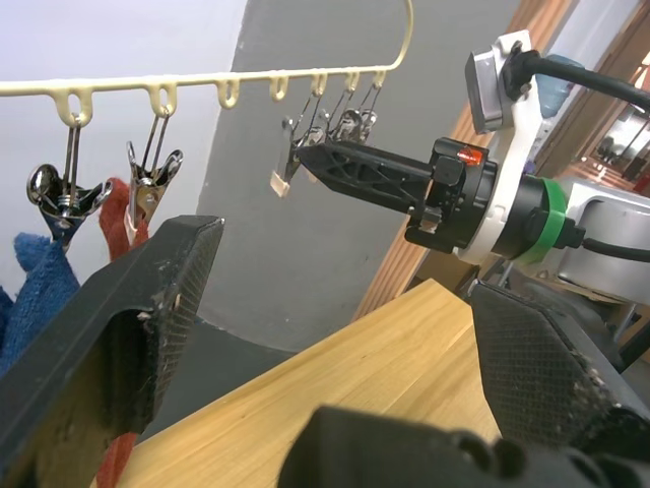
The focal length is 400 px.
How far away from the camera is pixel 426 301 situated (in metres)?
0.580

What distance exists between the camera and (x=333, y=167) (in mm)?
209

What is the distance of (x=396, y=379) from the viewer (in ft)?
1.453

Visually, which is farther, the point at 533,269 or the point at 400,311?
the point at 400,311

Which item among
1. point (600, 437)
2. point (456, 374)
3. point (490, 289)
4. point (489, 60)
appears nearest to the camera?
point (600, 437)

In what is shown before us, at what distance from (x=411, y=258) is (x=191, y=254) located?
50.5 centimetres

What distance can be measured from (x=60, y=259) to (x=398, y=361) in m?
0.395

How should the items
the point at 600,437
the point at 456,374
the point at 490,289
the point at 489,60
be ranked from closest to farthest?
the point at 600,437 → the point at 490,289 → the point at 489,60 → the point at 456,374

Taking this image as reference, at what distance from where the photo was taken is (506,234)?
204 millimetres

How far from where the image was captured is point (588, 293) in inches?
8.57

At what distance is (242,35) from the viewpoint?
897 mm

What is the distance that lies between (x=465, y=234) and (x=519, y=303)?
129 mm

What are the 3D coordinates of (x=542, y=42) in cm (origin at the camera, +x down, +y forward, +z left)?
(-23.3, 45.5, -25.4)

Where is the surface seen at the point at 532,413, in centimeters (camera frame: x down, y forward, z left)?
(3.2, 7.4, -3.9)

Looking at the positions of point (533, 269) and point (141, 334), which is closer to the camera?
point (141, 334)

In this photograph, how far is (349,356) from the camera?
18.21 inches

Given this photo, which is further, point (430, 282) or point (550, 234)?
point (430, 282)

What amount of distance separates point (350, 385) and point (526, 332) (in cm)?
37.1

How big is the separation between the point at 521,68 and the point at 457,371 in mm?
377

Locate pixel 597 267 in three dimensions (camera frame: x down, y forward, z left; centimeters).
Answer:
(1.3, 20.3, -14.2)

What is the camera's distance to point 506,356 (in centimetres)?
8.5

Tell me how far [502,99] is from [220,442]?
13.19 inches

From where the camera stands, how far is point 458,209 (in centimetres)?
20.0
